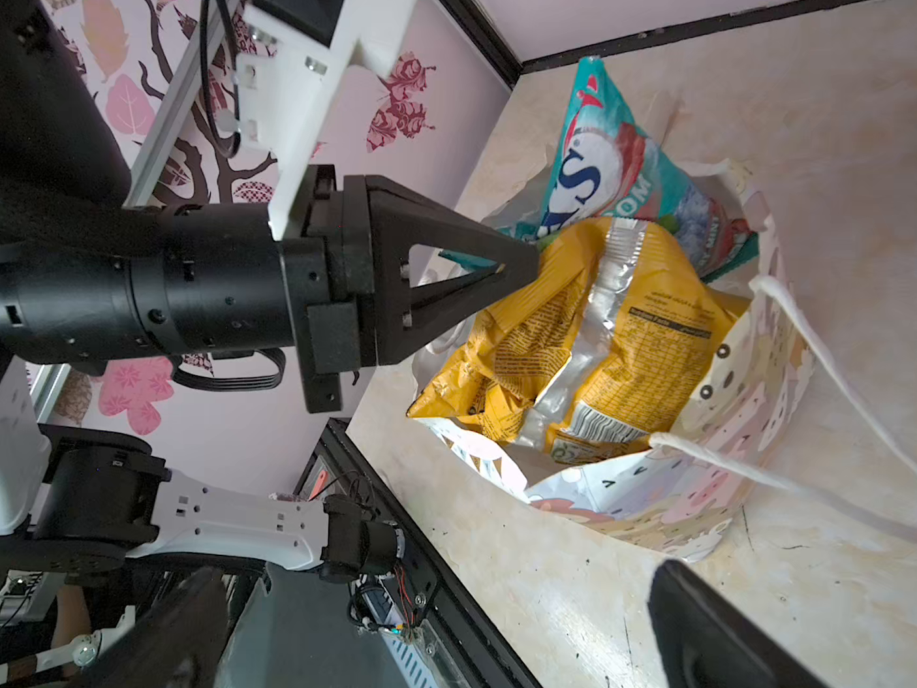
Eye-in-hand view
[request] Should a stitched panorama frame go on the left or right edge to reveal more space on the side of the gripper opposite the teal packet at (594,161)?
[reply] left
[request] Gripper shoves the teal packet at (594,161) sideways, camera view: which way does it go, right or left?
[reply] right
